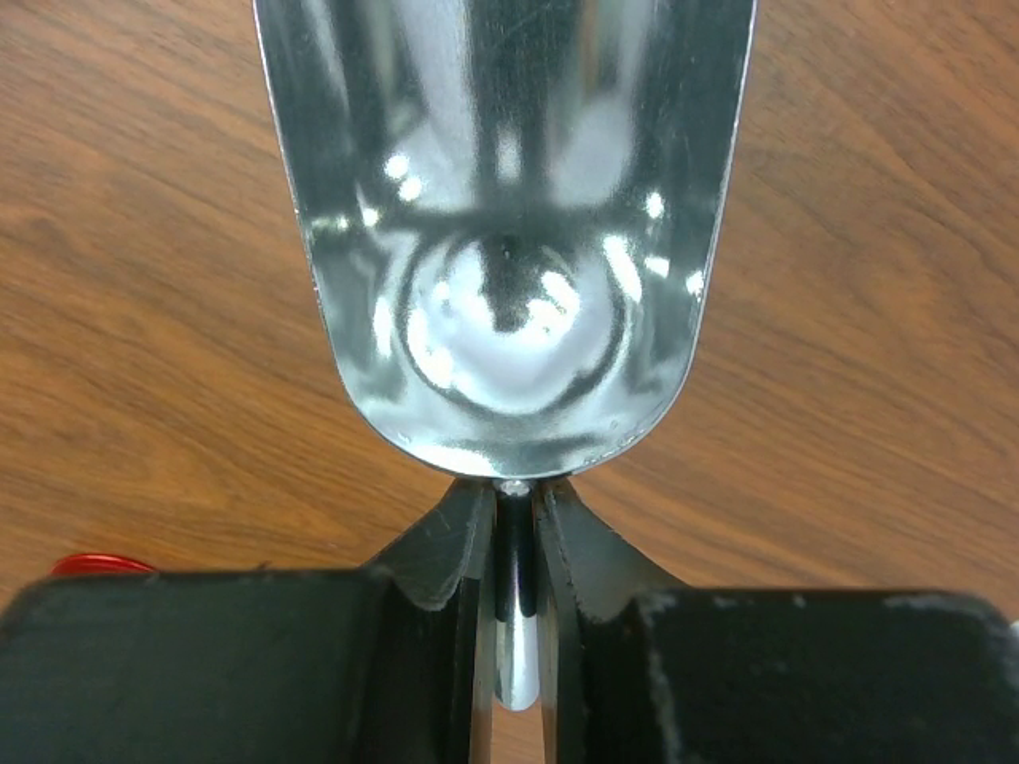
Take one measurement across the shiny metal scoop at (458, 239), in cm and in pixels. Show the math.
True size ≈ 6.8 cm
Edge pixels: (304, 239), (715, 239)
Size in pixels = 715 − 304 = 411 px
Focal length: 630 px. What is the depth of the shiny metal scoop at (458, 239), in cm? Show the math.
Depth = focal length × true size ÷ size in pixels = 630 × 6.8 ÷ 411 = 10.4 cm
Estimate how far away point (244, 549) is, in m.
0.27
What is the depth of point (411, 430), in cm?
11.5
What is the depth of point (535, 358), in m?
0.11
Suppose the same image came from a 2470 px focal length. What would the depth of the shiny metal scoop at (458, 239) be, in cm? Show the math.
Depth = focal length × true size ÷ size in pixels = 2470 × 6.8 ÷ 411 = 40.9 cm
